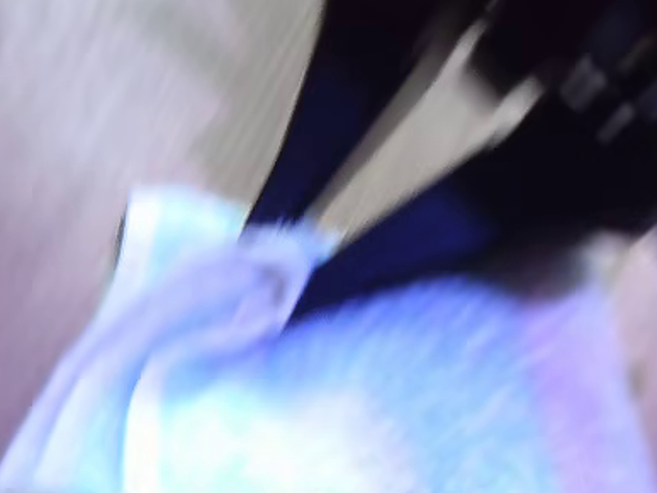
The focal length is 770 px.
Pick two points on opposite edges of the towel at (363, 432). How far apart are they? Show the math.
Physical span: about 14.6 cm
Edges: (13, 439), (638, 427)
Span in the image = sqrt((638 - 13)^2 + (439 - 427)^2) = 625 px
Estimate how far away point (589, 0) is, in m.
0.127
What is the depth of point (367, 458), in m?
0.164
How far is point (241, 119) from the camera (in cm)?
21.9
